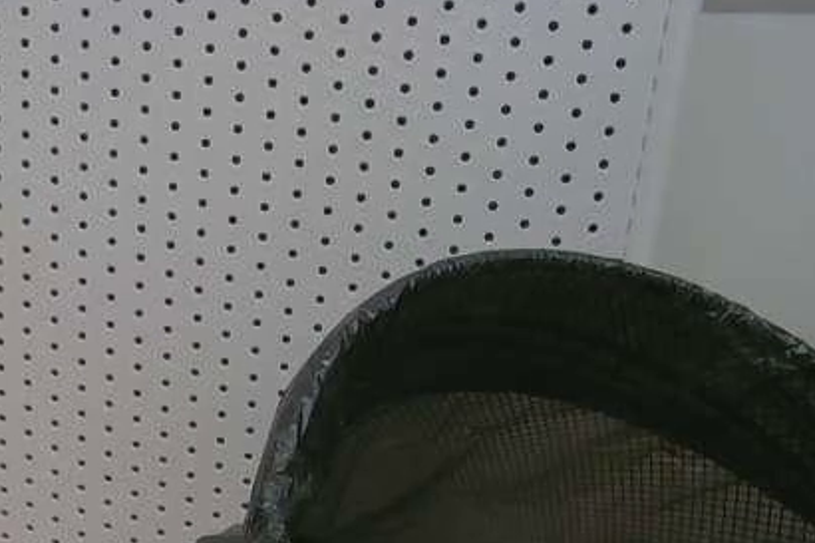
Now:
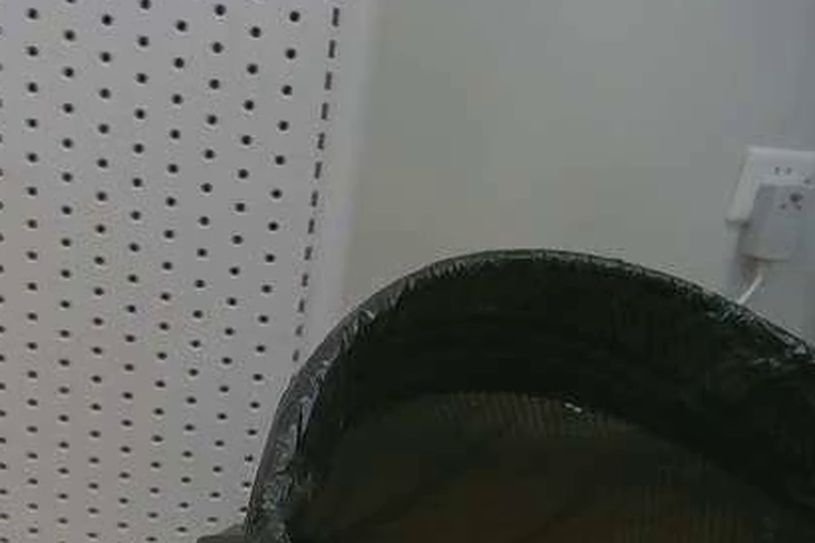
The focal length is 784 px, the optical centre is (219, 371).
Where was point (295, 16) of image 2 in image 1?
[598, 231]
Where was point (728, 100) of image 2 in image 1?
out of view
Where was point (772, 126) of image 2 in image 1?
out of view
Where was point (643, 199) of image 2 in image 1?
out of view
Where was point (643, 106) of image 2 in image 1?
out of view
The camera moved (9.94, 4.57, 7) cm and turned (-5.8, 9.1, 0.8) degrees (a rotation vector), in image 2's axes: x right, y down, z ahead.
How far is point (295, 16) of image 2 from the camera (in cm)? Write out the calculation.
In image 1: (598, 231)
Lens distortion: small
Corrected for the turn = (598, 231) rotated by (5.8, -9.1, -0.8) degrees = (458, 154)
Parallax in x = 458 - 295 = 163 px
Pixels from centre = 458 - 219 = 239 px
Depth = (focal length * move right - pixels from centre * move ahead) / parallax = (784 * 9.94 - 239 * 7) / 163 = (7792.96 - 1673) / 163 = 6119.96 / 163 = 37.5 cm
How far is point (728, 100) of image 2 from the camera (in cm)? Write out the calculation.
In image 1: out of view, so can't triangulate
Depth by eye ~ 83.8 cm
